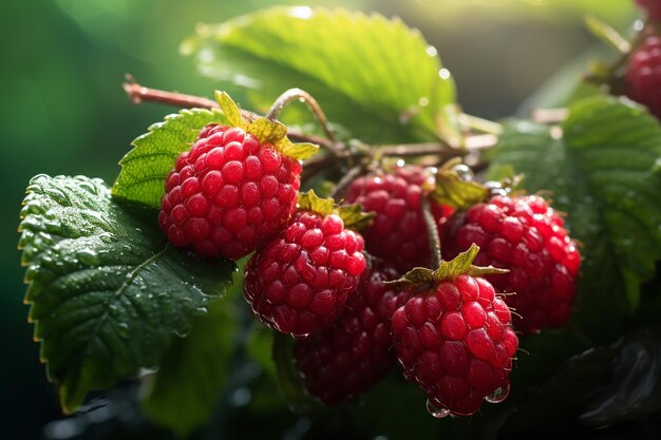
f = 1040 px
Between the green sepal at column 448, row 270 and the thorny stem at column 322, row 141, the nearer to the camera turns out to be the green sepal.
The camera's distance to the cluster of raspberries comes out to 151 mm.
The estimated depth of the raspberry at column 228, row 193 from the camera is 144 mm.
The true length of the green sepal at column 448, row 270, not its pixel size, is 17 mm.
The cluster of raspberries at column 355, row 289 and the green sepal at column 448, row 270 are 14 mm apart.
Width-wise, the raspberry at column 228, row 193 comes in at 20 mm.
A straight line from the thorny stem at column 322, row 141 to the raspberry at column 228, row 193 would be 37 mm long.
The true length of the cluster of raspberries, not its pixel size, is 59 mm.
